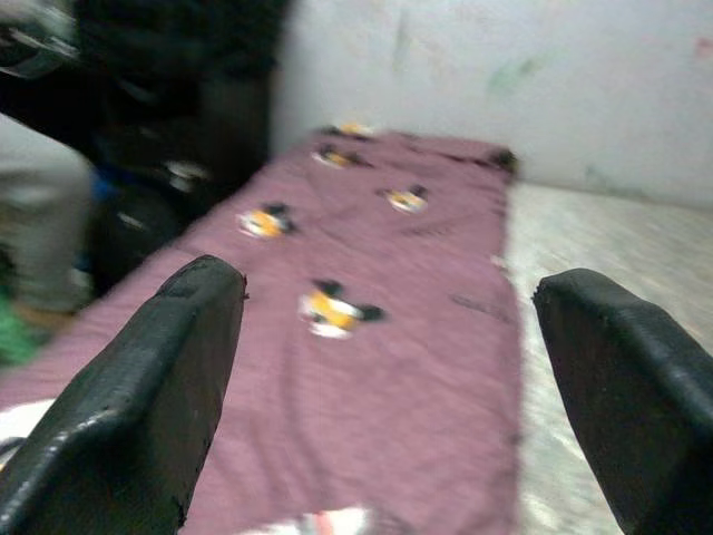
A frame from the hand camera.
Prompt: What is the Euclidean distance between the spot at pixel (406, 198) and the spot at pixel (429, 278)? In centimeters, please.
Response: 31.2 cm

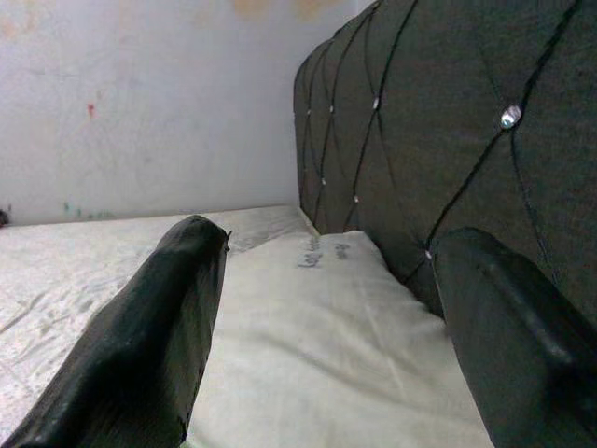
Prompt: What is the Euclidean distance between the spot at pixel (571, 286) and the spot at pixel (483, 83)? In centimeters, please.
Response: 18.1 cm

